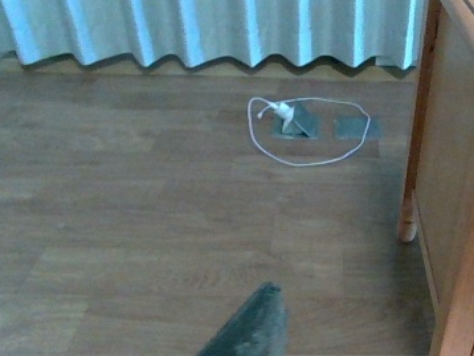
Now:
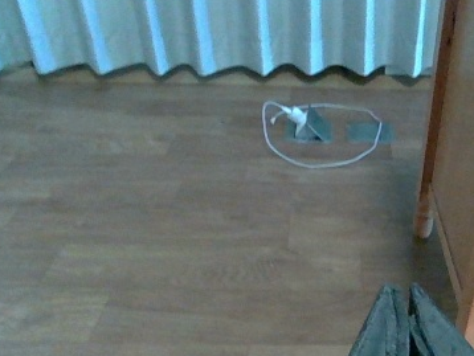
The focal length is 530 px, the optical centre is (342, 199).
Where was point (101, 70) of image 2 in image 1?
[86, 61]
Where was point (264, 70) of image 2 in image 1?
[252, 61]
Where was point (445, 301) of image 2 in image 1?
[426, 311]
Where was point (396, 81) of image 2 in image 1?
[386, 72]
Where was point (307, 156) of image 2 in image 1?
[293, 154]
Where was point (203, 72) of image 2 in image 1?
[190, 63]
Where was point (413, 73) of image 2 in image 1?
[403, 65]
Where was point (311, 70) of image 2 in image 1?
[300, 61]
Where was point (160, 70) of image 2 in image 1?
[146, 61]
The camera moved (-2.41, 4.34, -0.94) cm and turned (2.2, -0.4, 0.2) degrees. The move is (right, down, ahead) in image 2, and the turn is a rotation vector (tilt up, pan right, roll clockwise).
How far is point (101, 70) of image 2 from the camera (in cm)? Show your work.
In image 1: (86, 61)
Lens distortion: small
With the camera's turn undone = (86, 61) rotated by (-2.2, 0.4, -0.2) degrees = (92, 84)
Disparity in y = 84 − 70 = 14 px
Pixels from centre = 84 − 199 = -115 px
Depth = (focal length × move down − pixels from centre × move ahead) ÷ disparity = (530 × 4.34 − (-115) × (-0.94)) ÷ 14 = (2300.2 − 108.1) ÷ 14 = 2192.1 ÷ 14 = 156.6 cm
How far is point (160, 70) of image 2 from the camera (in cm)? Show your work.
In image 1: (146, 61)
Lens distortion: small
With the camera's turn undone = (146, 61) rotated by (-2.2, 0.4, -0.2) degrees = (152, 84)
Disparity in y = 84 − 70 = 14 px
Pixels from centre = 84 − 199 = -115 px
Depth = (focal length × move down − pixels from centre × move ahead) ÷ disparity = (530 × 4.34 − (-115) × (-0.94)) ÷ 14 = (2300.2 − 108.1) ÷ 14 = 2192.1 ÷ 14 = 156.6 cm
